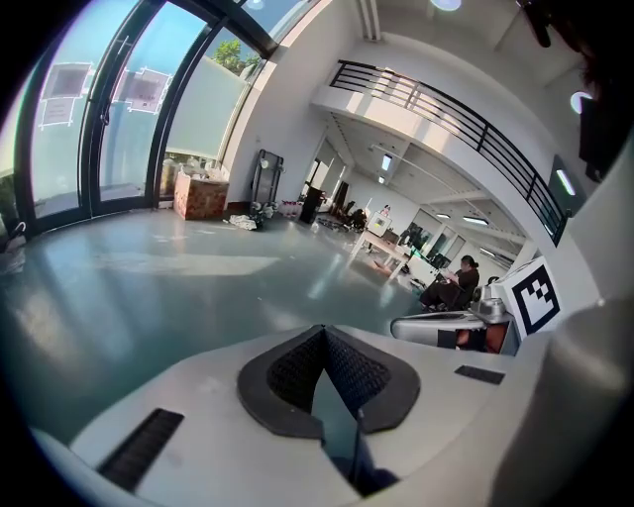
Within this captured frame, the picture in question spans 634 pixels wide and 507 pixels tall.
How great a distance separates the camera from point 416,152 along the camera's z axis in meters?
2.633

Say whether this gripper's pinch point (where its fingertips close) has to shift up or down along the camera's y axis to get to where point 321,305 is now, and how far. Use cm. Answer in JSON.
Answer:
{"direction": "down", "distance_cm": 42.1}

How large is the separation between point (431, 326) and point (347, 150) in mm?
6249

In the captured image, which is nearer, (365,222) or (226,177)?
(226,177)

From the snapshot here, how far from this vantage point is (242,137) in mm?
1641

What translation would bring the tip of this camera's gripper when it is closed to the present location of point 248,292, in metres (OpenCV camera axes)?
(-0.561, 0.251, 0.965)

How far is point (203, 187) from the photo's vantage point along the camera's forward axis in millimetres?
1442

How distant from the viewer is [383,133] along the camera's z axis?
2.667m

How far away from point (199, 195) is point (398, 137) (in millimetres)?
3729

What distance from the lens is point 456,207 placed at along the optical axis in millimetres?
3840

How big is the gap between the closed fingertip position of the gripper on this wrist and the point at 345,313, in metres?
1.359

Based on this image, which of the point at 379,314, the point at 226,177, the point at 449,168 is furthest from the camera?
the point at 449,168

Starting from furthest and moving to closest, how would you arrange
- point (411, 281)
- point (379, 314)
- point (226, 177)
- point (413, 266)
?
point (413, 266)
point (411, 281)
point (226, 177)
point (379, 314)

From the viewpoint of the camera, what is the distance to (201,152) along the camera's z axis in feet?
4.949

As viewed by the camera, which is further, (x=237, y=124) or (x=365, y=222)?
(x=365, y=222)

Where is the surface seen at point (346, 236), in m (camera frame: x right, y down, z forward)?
(0.827, -0.537, 4.626)

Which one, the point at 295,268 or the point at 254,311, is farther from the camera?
the point at 295,268

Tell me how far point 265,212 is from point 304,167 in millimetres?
1762

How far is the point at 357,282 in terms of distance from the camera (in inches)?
78.69

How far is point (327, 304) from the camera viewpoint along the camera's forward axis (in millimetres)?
1356

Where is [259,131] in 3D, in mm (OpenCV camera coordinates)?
(-911, -1837, 1790)

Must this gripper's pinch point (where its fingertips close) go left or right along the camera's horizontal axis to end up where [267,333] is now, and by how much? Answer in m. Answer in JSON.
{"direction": "left", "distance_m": 0.340}

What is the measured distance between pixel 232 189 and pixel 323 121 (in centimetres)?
272.1

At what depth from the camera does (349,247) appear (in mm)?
3368

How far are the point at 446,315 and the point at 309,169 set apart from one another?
13.994 feet

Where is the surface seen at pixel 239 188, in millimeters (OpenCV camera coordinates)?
(-1309, -1054, 2159)

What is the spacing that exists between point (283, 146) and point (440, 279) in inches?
161.21
